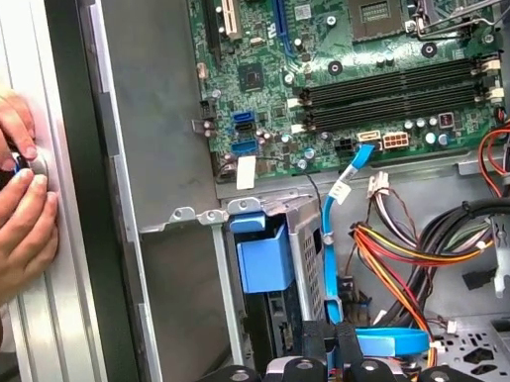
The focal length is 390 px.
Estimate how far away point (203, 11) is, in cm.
33.7
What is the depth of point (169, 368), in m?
0.236
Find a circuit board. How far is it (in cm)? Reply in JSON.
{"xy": [278, 75], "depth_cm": 33.3}
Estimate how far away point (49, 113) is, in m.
0.400
